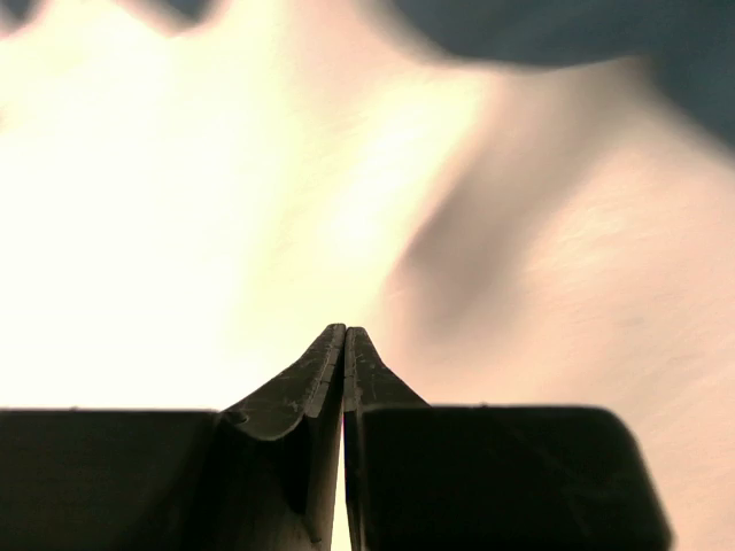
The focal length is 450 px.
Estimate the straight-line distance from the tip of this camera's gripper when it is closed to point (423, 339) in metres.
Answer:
0.06

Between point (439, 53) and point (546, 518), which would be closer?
point (546, 518)

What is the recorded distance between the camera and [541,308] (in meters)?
0.18

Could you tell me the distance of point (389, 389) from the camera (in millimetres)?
89

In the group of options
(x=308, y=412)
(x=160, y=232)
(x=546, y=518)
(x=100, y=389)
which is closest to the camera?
(x=546, y=518)

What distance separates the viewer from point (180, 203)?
203 millimetres

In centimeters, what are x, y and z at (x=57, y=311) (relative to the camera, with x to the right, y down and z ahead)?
(-17.2, 1.6, 25.0)

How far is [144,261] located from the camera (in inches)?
8.68

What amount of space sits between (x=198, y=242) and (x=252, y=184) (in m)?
0.04

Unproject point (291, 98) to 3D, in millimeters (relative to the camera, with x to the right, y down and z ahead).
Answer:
(-27, -71, 172)

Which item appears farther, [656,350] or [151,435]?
[656,350]

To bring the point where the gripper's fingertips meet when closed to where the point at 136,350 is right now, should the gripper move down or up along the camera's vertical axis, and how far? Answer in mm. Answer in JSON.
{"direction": "down", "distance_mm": 21}

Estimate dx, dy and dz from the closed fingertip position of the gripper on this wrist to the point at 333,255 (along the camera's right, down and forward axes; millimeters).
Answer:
(-7, -29, 43)

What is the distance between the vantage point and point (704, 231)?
6.01 inches

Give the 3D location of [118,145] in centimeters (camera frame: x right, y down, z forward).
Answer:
(-10.9, -6.2, 20.0)

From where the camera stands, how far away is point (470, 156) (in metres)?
0.16

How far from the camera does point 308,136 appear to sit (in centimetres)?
17.6

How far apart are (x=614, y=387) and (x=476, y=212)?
0.305ft

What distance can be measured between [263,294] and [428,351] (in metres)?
0.08

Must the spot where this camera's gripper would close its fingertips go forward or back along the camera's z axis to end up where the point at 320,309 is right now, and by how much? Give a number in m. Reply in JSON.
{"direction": "forward", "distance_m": 0.055}

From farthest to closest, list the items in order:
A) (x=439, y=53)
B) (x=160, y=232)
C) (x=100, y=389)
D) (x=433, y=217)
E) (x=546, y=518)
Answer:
(x=100, y=389)
(x=160, y=232)
(x=433, y=217)
(x=439, y=53)
(x=546, y=518)

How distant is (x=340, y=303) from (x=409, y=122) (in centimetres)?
8.2

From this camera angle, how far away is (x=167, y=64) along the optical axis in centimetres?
18.0

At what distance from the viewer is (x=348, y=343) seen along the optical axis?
0.12 meters

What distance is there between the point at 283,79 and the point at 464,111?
0.07m

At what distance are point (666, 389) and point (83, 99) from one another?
275 millimetres

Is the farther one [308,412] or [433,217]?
[433,217]
